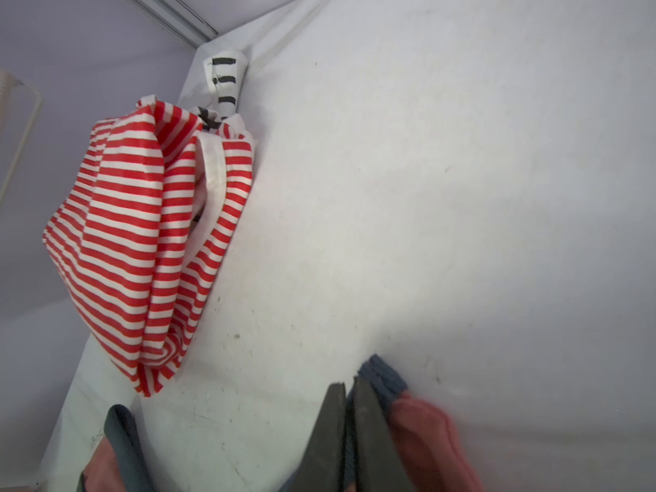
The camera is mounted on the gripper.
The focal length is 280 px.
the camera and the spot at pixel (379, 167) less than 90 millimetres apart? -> no
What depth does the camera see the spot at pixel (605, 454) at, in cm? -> 6.0
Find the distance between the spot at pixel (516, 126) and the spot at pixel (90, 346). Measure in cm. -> 50.9
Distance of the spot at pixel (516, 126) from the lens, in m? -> 0.088
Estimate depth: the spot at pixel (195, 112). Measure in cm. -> 21.5
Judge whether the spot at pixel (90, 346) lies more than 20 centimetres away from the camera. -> yes
